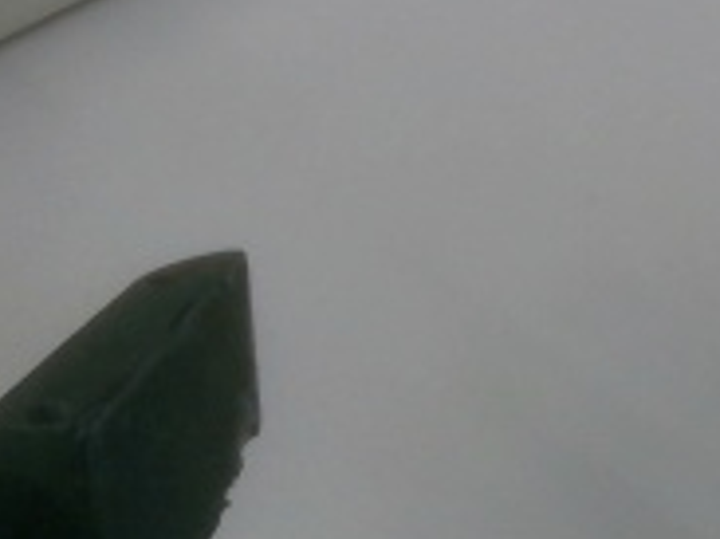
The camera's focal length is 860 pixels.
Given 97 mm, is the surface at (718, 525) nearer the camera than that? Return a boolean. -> false
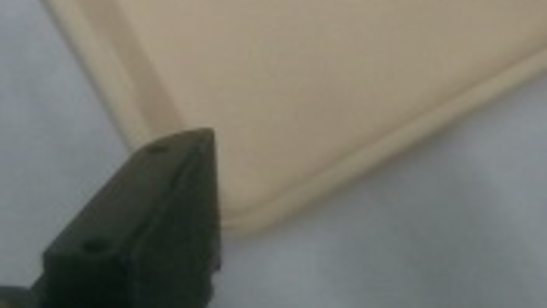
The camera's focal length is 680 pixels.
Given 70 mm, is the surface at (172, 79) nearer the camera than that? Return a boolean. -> false
